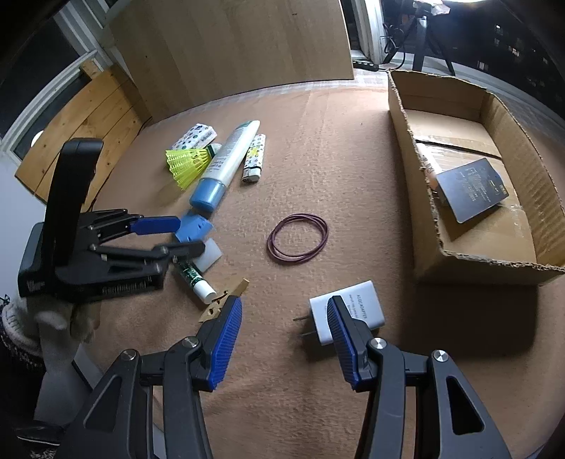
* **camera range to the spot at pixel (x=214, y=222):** 9.3 inches.
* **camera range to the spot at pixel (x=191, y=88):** 15.7 inches.
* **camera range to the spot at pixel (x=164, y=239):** 9.8 inches.
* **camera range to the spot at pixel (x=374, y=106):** 10.3 inches.
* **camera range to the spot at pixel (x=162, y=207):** 11.1 inches.
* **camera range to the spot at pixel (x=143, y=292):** 4.4 inches.
